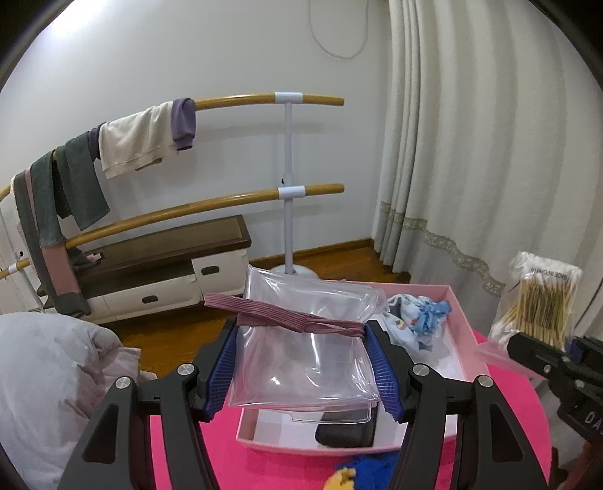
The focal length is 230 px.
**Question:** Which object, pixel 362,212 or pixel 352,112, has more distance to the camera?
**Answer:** pixel 362,212

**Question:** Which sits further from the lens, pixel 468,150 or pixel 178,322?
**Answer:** pixel 178,322

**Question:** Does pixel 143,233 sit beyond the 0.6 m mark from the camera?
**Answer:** yes

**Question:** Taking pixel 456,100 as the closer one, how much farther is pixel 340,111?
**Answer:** roughly 0.52 m

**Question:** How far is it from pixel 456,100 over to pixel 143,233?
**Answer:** roughly 1.96 m

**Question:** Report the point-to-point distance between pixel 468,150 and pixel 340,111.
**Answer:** roughly 0.82 m

